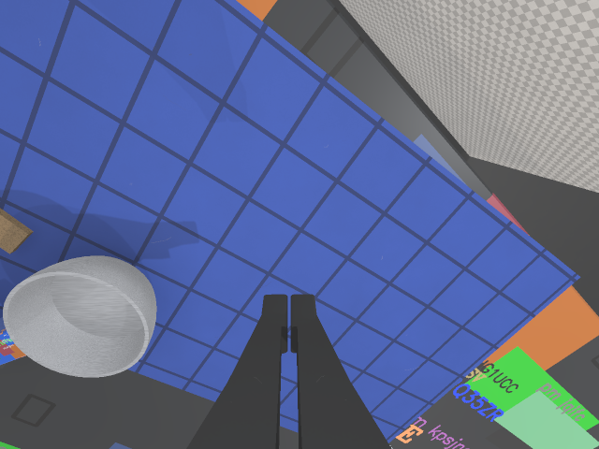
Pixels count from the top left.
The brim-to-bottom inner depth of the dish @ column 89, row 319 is 2.9 cm.
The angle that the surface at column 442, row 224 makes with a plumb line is 90 degrees.
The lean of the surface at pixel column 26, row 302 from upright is 9 degrees.
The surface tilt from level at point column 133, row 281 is 78 degrees.
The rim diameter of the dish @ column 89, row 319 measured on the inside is 8.1 cm.
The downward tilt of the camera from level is 67 degrees.
